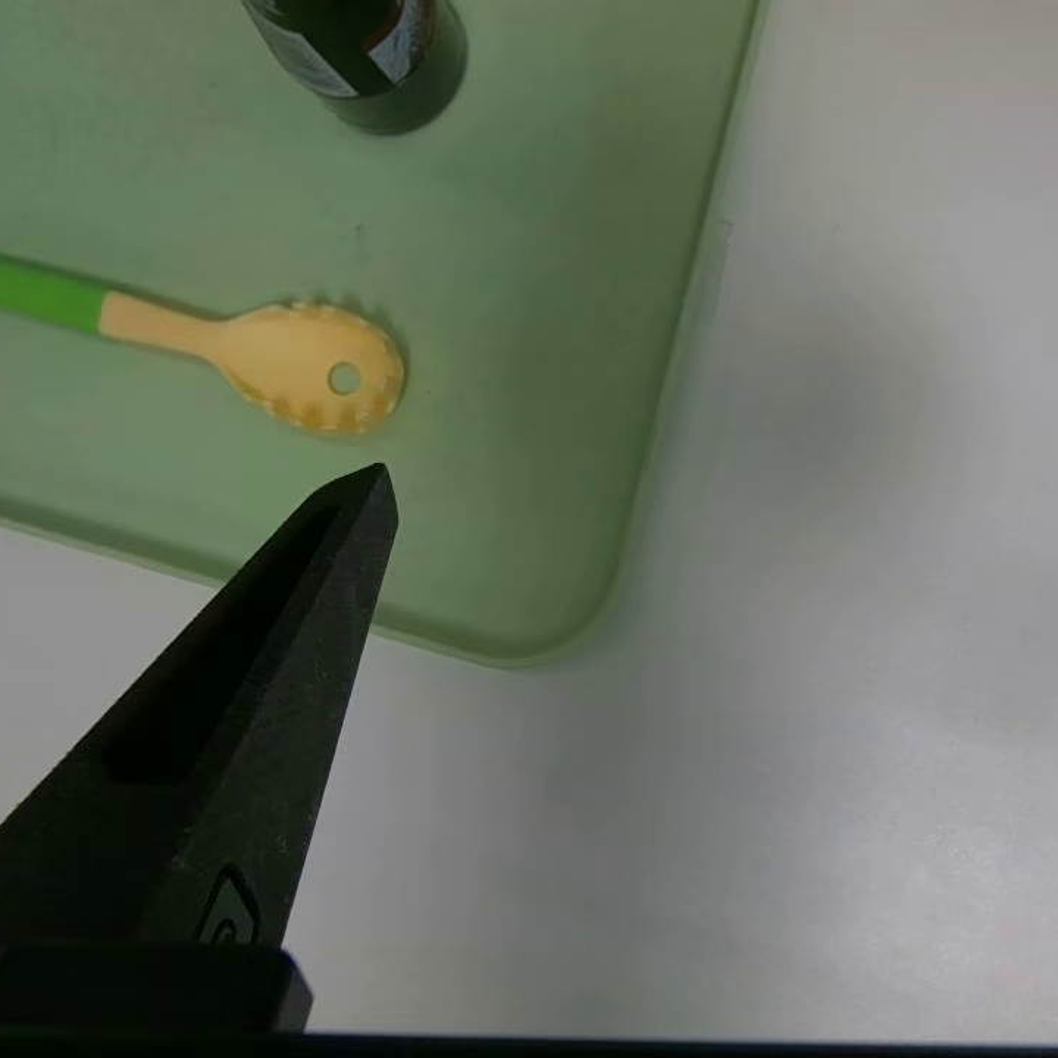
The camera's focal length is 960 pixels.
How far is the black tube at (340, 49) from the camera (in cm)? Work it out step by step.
Real size: about 4.0 cm
Edge pixels: (272, 49), (426, 49)
Size in pixels = 426 - 272 = 154 px
Depth = focal length * real size / size in pixels = 960 * 4.0 / 154 = 24.9 cm
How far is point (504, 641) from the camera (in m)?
0.28
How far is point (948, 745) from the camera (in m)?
0.27
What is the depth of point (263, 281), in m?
0.30
